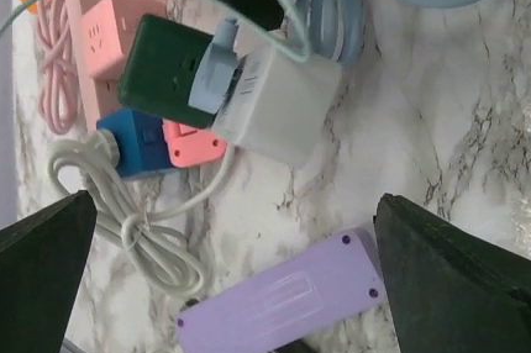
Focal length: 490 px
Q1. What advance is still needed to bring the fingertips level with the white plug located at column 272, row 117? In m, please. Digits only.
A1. 0.055

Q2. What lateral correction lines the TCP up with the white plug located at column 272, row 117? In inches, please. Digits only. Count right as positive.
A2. 0.5

